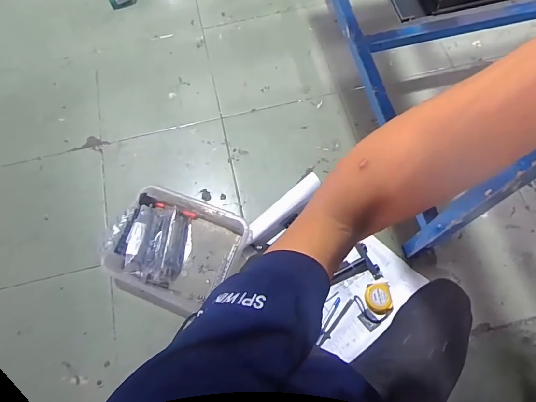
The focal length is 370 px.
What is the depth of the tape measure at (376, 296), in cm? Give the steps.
Edge pixels: (378, 282), (378, 314)
Actual size across the line of sight ≈ 8.4 cm
Apparent size = 314 - 282 = 32 px
Distance from the camera = focal length × actual size / apparent size = 370 × 8.4 / 32 = 97.1 cm
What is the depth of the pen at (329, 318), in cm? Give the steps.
Edge pixels: (339, 297), (316, 345)
Actual size across the line of sight ≈ 13.6 cm
Apparent size = √((339 - 316)² + (345 - 297)²) = 53 px
Distance from the camera = focal length × actual size / apparent size = 370 × 13.6 / 53 = 94.9 cm
